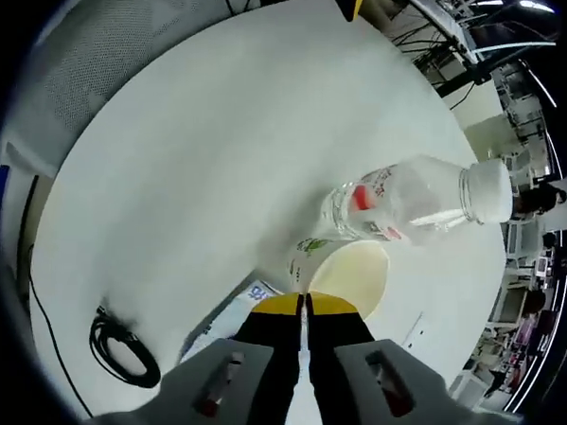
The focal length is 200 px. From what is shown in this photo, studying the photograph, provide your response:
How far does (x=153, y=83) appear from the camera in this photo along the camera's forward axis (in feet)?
0.556

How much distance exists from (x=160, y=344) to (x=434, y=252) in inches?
16.52

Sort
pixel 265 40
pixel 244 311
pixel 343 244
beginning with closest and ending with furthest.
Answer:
pixel 343 244 → pixel 244 311 → pixel 265 40

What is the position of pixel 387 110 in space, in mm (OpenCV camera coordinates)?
(162, -161, 253)

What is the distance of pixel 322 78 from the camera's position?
22.6 cm

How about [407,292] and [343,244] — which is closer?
[343,244]

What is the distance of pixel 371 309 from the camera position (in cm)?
12.6

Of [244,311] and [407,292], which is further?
[407,292]

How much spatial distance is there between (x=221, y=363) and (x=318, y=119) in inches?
9.58

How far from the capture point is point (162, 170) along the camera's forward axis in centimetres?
17.4

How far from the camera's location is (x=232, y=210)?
0.191 m

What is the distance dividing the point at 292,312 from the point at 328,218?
135 millimetres

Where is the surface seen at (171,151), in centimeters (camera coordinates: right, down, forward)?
(-11.7, -6.1, 17.7)

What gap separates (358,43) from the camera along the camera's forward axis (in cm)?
25.4

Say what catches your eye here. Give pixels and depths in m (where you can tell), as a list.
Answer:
- paper cup (350,271): 0.125 m
- packet (242,302): 0.177 m
- clear plastic water bottle (414,202)

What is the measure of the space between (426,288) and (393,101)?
12.69 inches

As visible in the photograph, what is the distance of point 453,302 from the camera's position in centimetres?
28.2

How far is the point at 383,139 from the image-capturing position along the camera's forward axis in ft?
0.803
